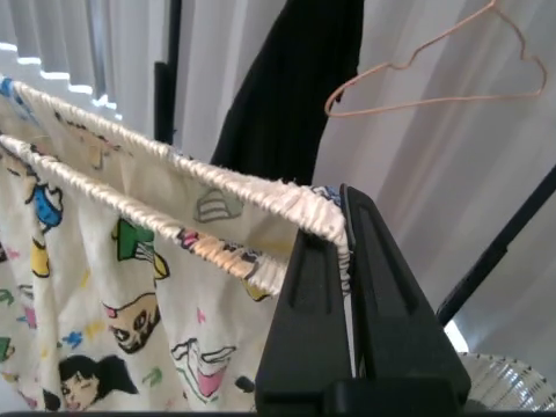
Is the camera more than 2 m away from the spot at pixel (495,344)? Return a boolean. false
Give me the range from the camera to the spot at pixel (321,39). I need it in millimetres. 561 mm from the camera.
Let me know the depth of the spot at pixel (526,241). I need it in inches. Roughly 39.2 in.
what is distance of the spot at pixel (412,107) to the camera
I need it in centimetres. Its depth is about 102.8 cm.
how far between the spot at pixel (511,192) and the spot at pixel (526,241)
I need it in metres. They're about 0.152 m apart.
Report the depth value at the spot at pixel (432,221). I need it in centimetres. Its depth is about 114.9 cm.
